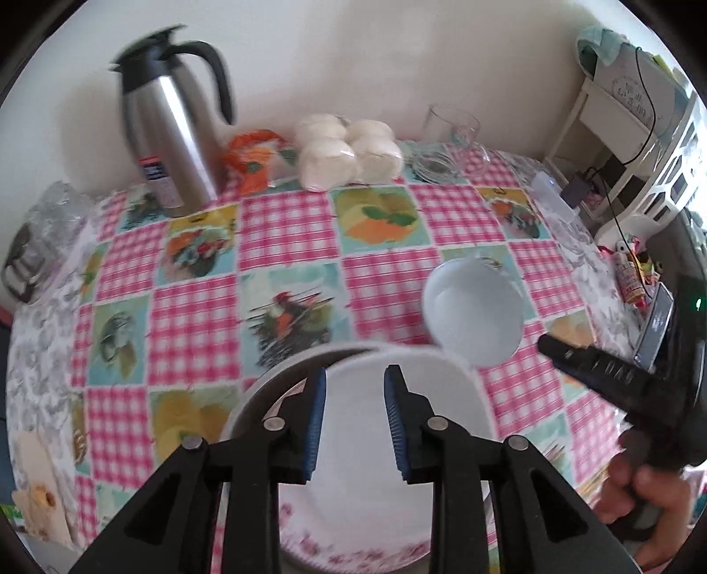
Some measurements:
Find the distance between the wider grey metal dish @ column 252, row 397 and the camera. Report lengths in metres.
0.188m, roughly.
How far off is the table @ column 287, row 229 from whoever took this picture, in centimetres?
32.5cm.
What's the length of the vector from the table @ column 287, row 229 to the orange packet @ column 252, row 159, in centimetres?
That's roughly 12.6cm.
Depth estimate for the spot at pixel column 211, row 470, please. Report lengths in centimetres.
Roughly 6.0cm from the viewpoint.
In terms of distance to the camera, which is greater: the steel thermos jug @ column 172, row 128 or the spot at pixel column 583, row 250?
I think the spot at pixel column 583, row 250.
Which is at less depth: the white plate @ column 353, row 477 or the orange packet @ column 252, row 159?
Should be the white plate.
